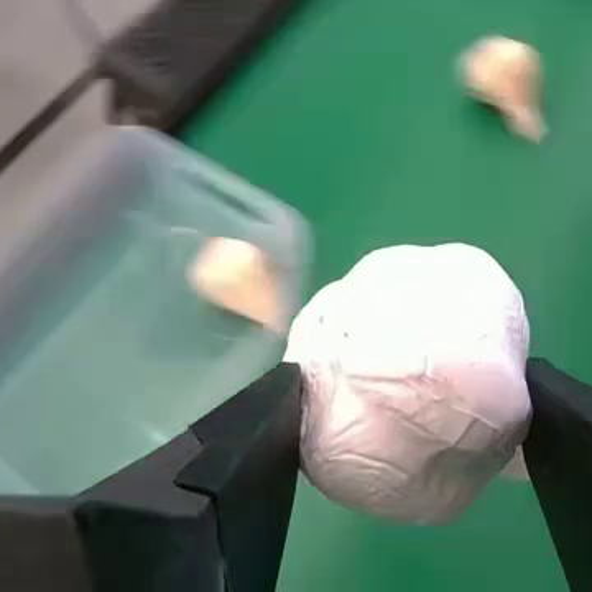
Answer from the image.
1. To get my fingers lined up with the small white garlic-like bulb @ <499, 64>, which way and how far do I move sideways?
Right 0.083 meters
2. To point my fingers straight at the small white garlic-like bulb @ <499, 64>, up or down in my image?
Up
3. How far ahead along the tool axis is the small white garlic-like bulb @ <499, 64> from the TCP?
0.294 meters
